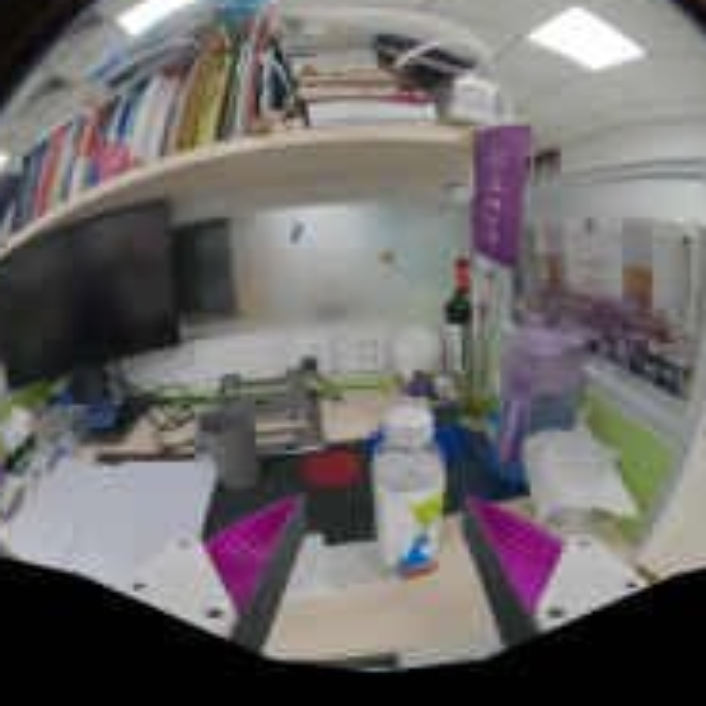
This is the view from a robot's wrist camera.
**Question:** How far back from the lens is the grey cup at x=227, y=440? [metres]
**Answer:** 0.395 metres.

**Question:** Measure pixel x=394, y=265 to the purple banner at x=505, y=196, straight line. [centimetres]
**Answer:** 36.4 centimetres.

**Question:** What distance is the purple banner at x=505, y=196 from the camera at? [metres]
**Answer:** 0.360 metres.

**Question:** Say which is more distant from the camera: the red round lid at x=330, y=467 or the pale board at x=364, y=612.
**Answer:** The red round lid.

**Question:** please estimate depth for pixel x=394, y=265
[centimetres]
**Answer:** 70.9 centimetres.

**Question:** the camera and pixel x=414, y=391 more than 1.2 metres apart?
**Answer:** No.

